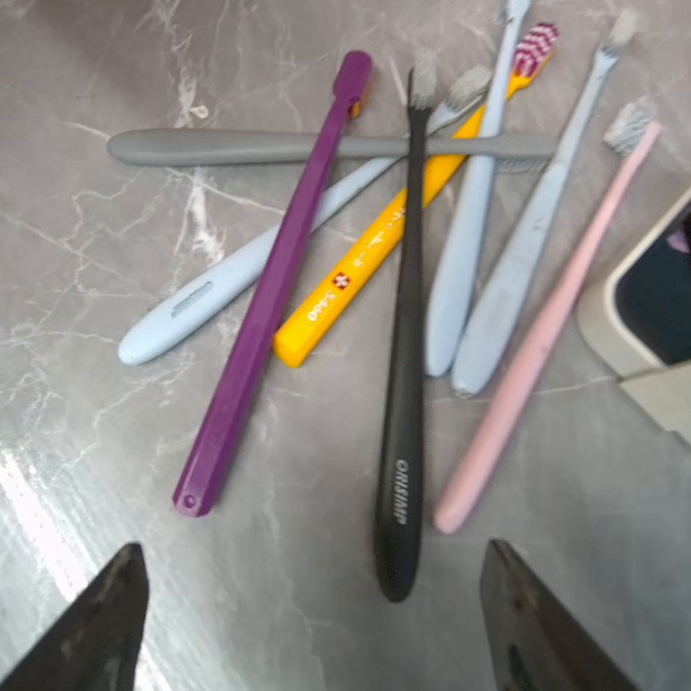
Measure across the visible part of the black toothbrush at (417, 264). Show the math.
Actual size ~ 20.2 cm
Opposite edges: (392, 601), (433, 62)
Apparent size = sqrt((433 - 392)**2 + (601 - 62)**2) = 541 px
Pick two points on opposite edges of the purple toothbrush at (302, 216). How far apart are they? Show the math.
Actual size ~ 18.2 cm
Opposite edges: (188, 515), (365, 54)
Apparent size = sqrt((365 - 188)**2 + (515 - 54)**2) = 494 px
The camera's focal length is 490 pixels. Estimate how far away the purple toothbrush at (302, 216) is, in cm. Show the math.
Distance from the camera = focal length * actual size / apparent size = 490 * 18.2 / 494 = 18.1 cm
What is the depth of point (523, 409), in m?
0.180
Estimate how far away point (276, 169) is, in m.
0.211
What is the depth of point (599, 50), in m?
0.231
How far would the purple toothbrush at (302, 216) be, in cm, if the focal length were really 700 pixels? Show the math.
Distance from the camera = focal length * actual size / apparent size = 700 * 18.2 / 494 = 25.8 cm
